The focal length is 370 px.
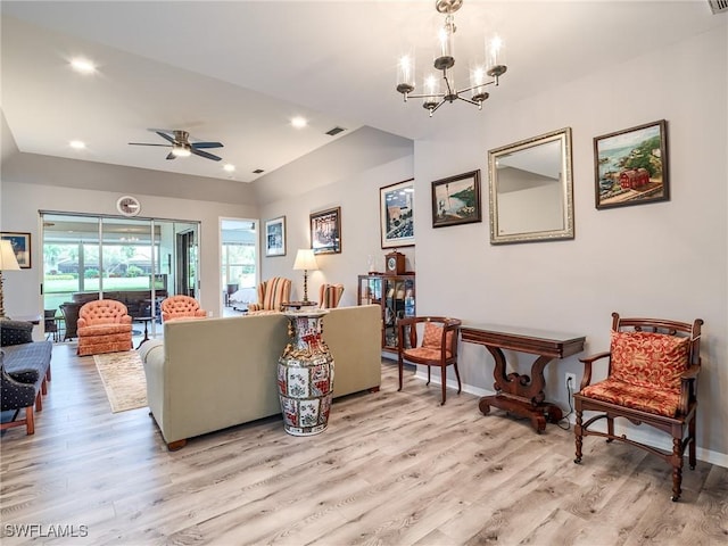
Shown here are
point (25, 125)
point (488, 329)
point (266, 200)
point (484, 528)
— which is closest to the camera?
point (484, 528)

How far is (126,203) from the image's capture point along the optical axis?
7.00 meters

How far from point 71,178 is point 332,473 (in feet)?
22.7

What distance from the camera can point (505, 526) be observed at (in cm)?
179

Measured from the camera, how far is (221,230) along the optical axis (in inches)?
317

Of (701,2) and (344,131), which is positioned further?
(344,131)

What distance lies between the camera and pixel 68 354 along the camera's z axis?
5.58 meters

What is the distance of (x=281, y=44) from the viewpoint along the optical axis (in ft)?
7.86

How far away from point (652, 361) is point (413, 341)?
2.20 meters

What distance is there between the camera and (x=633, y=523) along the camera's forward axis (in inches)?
70.6

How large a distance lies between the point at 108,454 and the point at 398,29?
131 inches

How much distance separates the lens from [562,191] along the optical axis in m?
2.96

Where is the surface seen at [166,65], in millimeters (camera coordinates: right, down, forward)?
(-1722, -1812, 3252)

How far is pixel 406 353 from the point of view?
12.1 ft

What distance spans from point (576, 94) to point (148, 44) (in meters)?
3.05

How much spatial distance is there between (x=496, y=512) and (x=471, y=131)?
3.13m

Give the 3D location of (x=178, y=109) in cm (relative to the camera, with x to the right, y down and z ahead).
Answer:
(-210, -184, 420)

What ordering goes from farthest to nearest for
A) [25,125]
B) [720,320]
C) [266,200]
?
1. [266,200]
2. [25,125]
3. [720,320]

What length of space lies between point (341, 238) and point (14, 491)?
181 inches

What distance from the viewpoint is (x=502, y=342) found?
9.70 ft

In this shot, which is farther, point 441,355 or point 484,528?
point 441,355

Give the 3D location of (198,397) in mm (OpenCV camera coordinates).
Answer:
(-1189, 895, 2678)

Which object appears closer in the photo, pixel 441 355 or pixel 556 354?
pixel 556 354
